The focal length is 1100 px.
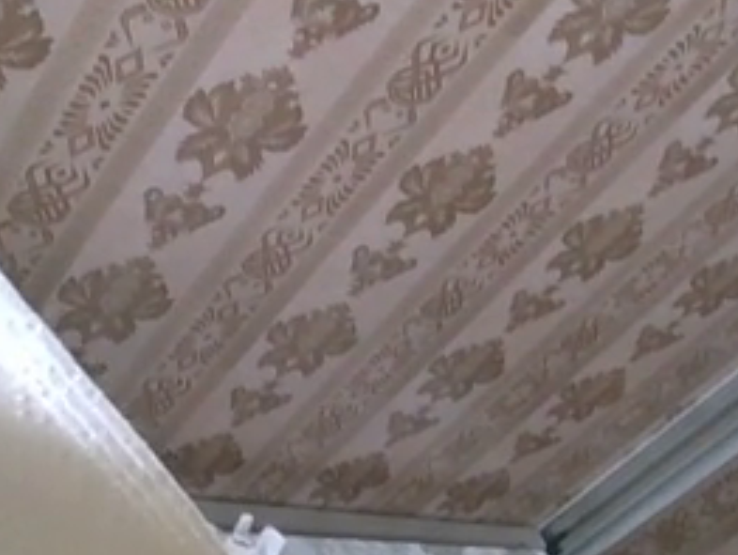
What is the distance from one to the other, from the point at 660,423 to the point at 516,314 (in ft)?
0.911

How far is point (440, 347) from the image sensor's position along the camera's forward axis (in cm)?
75.4

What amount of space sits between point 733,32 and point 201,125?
29.4 centimetres

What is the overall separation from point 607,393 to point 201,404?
13.54 inches

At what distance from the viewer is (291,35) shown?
1.661 ft

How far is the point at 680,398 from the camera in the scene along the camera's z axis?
0.937m

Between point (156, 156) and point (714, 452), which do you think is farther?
point (714, 452)

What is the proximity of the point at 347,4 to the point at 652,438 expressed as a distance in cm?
59.6

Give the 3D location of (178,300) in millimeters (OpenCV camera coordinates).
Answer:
(-109, 13, 619)

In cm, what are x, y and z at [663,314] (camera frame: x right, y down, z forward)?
(21.1, 2.7, 81.8)

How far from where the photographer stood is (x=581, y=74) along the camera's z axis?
1.951ft

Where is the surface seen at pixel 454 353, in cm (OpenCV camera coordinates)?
(5.7, 5.2, 76.2)

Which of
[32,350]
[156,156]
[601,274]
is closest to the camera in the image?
[32,350]

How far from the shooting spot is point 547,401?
863 mm

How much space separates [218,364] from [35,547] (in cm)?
58.0

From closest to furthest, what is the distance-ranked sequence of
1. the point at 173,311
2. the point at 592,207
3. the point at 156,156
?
the point at 156,156, the point at 173,311, the point at 592,207

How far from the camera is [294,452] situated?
791mm

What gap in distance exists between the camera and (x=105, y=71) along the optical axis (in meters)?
0.485

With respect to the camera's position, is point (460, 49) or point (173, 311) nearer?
point (460, 49)

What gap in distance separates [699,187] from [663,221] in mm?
31

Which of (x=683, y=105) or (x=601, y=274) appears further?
(x=601, y=274)

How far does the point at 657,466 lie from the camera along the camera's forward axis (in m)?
0.980

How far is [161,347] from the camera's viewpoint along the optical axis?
64.6 centimetres
